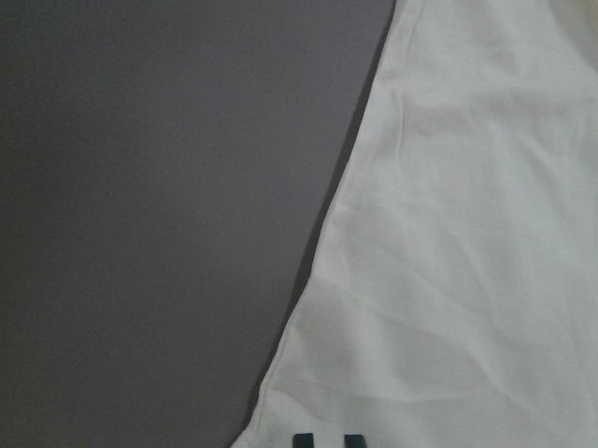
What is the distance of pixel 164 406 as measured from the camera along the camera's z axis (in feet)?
0.546

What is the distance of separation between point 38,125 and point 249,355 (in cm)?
12.3

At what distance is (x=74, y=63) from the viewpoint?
17.5 centimetres

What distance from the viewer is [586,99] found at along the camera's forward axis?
202 mm

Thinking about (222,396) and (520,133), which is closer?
(222,396)

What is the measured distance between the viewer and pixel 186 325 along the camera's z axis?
0.171m

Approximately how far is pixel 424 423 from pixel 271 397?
0.210 ft

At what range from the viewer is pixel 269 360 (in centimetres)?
17.4

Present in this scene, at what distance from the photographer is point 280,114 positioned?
184 millimetres

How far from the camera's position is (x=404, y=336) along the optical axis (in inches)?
7.10

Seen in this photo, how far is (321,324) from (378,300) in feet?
0.085

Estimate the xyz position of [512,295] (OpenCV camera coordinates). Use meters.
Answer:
(0.092, 0.030, 0.188)

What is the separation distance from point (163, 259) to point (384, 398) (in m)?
0.105

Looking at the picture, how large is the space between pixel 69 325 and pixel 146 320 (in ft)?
0.092

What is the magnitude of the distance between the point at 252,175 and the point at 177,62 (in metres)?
0.057

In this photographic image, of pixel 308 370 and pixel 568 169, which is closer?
pixel 308 370

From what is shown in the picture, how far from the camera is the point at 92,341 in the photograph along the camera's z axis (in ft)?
0.543

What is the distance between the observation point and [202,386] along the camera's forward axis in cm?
16.9

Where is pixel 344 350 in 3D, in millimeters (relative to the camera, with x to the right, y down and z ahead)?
(18, 50, 176)

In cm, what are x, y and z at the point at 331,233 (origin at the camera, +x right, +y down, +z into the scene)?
(1.3, 0.3, 18.1)

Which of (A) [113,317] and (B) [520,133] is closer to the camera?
(A) [113,317]
